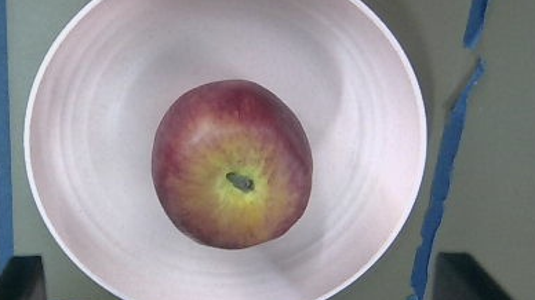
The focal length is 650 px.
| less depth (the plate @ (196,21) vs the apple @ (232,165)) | The apple. |
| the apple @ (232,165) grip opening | 7.0cm. |
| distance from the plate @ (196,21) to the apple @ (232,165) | 8.3cm. |
